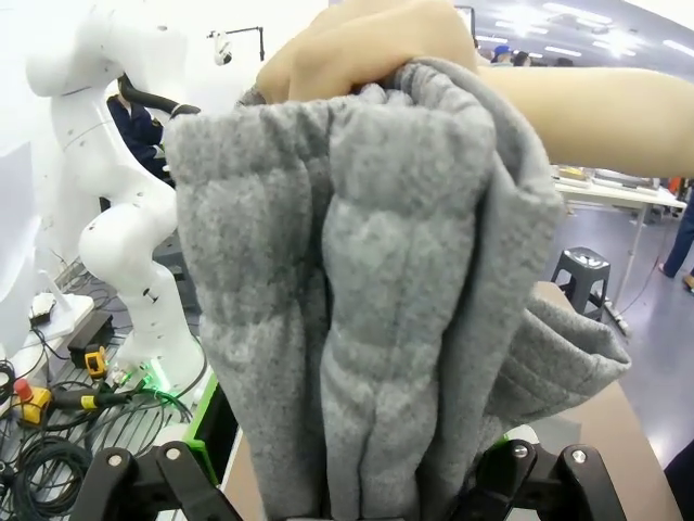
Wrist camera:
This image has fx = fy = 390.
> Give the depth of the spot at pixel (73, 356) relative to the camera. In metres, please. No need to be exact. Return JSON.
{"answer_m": 0.75}
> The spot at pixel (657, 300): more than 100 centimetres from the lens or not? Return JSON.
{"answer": true}
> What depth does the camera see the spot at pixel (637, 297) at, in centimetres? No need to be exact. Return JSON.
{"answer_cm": 226}
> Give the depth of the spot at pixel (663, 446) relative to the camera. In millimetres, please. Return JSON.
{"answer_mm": 1203}
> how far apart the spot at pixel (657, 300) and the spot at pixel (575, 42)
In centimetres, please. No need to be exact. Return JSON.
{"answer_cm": 410}
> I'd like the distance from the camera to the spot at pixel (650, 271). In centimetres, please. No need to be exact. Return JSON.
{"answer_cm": 257}
